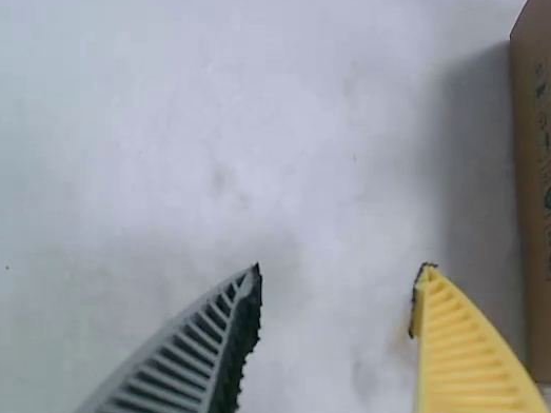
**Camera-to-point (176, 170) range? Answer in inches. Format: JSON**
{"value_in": 8.2}

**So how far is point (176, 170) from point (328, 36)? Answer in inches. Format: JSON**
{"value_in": 3.8}

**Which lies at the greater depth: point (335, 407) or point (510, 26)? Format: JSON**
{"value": "point (510, 26)"}

